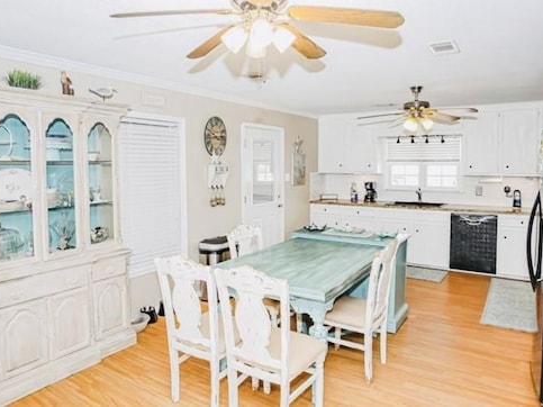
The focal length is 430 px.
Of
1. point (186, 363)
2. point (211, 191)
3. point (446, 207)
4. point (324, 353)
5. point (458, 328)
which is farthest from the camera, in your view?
point (446, 207)

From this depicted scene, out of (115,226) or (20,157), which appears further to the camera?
(115,226)

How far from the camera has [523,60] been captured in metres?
3.52

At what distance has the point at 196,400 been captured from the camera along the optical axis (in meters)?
2.89

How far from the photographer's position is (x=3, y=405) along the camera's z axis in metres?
2.82

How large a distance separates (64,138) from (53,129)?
10cm

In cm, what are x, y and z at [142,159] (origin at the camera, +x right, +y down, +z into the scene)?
(-126, -43, 424)

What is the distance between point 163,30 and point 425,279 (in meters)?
4.60

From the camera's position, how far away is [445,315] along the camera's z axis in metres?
4.46

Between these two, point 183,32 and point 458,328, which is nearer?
point 183,32

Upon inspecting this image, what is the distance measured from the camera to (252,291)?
7.61ft

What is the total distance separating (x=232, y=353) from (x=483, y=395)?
1758 mm

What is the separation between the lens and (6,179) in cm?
293

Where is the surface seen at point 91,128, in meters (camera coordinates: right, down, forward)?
(-1.40, -0.58, 3.39)

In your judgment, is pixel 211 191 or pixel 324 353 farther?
pixel 211 191

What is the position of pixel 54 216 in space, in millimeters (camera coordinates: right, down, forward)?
(-1622, 97, 3248)

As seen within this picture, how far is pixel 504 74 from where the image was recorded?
13.4 ft

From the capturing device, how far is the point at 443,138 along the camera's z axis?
6.54 metres

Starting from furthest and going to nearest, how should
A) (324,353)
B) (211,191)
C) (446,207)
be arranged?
(446,207)
(211,191)
(324,353)

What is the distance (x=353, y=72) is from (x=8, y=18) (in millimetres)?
2691

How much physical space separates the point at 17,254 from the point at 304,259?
2059 millimetres

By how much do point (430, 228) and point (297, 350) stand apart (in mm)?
4294

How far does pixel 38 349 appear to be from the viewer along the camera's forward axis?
9.93 feet
